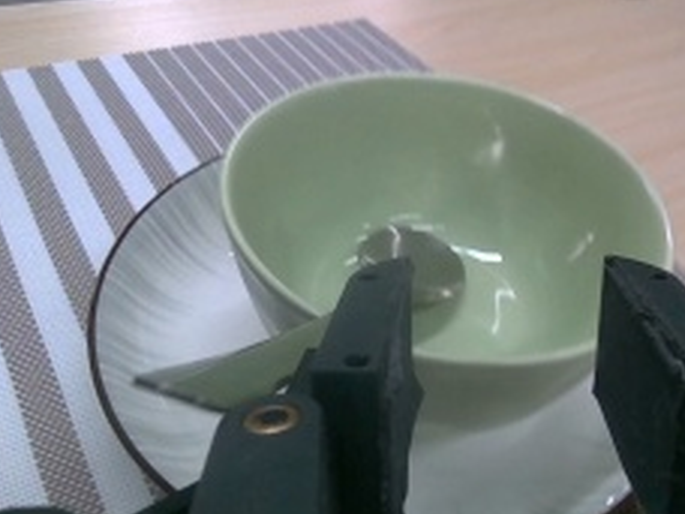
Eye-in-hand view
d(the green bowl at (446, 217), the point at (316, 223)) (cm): 4.9
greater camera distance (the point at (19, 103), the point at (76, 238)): point at (19, 103)
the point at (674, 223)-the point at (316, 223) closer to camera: point at (316, 223)
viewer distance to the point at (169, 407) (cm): 19.3
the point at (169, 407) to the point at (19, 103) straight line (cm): 20.7
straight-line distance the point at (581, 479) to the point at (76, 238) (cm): 20.2
